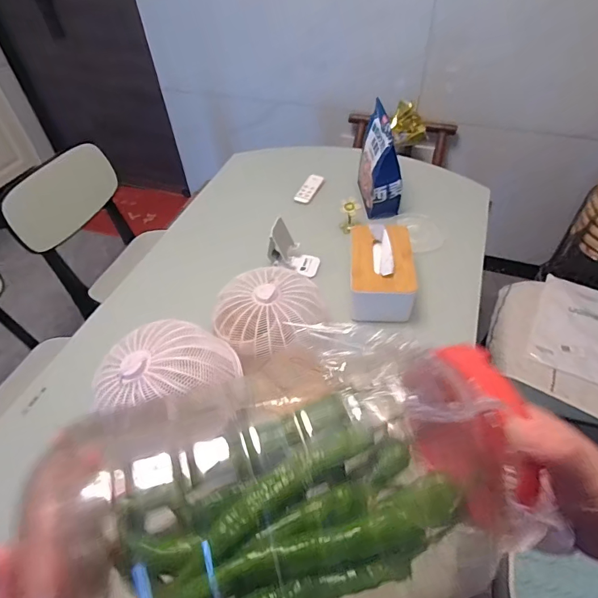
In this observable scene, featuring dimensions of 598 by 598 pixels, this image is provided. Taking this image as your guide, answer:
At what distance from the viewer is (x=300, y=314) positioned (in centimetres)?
76.6

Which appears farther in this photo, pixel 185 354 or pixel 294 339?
pixel 294 339

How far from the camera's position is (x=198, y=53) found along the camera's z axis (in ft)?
6.318

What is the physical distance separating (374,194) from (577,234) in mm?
973

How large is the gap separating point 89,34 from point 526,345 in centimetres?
252.4

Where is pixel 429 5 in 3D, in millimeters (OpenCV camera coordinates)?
(456, -1029, 1447)

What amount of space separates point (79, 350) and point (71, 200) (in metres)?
0.725

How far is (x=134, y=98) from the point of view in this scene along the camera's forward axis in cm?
241.6

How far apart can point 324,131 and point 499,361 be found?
136.1 centimetres

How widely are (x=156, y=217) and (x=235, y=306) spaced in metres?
1.995

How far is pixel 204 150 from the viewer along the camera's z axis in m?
2.183

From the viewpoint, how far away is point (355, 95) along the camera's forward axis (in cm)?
181.6

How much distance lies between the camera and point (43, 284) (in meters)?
2.154

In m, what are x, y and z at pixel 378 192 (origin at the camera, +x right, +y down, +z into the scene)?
(0.202, -0.273, 1.052)

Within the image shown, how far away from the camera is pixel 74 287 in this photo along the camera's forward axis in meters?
1.426

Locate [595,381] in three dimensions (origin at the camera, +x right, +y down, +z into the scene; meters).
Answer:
(0.793, 0.221, 1.104)

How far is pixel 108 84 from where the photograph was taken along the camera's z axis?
2.359 meters

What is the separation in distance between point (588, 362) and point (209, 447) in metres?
1.269

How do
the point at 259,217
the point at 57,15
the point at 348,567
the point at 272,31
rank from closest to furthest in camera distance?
the point at 348,567, the point at 259,217, the point at 272,31, the point at 57,15

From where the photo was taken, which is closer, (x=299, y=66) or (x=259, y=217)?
(x=259, y=217)

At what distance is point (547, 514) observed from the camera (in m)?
0.256

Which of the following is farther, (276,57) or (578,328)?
(276,57)

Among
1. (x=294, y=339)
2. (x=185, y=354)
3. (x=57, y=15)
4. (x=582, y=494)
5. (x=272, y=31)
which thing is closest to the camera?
(x=582, y=494)
